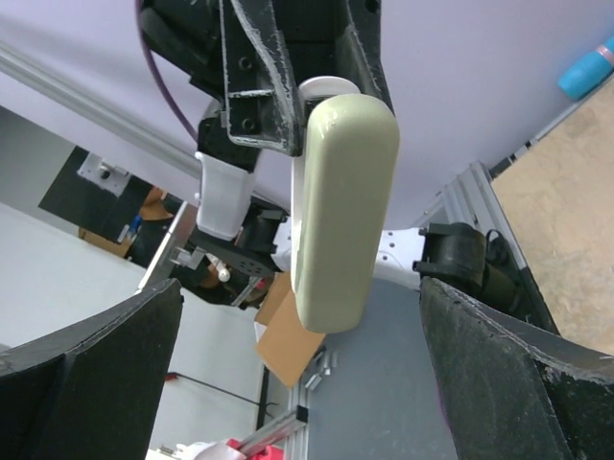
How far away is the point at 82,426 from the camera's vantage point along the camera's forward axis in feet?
0.266

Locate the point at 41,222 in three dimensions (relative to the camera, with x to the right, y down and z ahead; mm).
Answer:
(-1756, -47, 2710)

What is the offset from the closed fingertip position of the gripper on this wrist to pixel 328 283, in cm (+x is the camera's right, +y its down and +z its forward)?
(1.2, -0.8, 1.4)

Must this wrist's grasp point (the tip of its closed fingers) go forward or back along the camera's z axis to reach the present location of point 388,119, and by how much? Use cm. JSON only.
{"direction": "back", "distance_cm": 2.0}

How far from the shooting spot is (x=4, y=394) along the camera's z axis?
2.37 inches

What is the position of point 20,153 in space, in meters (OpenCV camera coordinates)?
(-2.073, -0.551, 2.962)

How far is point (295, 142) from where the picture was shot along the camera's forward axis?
15.4cm

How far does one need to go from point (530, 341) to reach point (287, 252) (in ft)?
1.516

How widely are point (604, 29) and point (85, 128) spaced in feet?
2.948

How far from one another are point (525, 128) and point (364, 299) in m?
0.659

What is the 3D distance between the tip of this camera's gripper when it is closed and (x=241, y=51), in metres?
0.136

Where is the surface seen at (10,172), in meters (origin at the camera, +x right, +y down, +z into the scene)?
(-2.059, -0.395, 2.834)

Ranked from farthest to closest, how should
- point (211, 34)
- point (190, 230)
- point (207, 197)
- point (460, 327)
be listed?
point (190, 230) → point (207, 197) → point (211, 34) → point (460, 327)

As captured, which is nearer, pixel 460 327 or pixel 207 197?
pixel 460 327

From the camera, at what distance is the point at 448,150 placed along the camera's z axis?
73.7cm

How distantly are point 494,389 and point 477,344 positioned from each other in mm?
12

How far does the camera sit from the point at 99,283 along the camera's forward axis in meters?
2.663

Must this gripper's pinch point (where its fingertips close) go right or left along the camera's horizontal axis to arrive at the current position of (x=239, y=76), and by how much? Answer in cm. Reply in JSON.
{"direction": "left", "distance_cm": 3.0}

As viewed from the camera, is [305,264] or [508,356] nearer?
[508,356]

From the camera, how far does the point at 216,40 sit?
0.279m

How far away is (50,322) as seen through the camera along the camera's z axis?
238.0cm

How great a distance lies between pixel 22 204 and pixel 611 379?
331.5cm

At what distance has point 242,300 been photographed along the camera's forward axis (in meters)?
1.782

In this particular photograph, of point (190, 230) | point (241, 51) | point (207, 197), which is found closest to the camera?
point (241, 51)

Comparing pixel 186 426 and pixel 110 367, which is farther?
pixel 186 426

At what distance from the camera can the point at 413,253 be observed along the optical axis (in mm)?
494

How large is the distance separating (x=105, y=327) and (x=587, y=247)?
0.542 metres
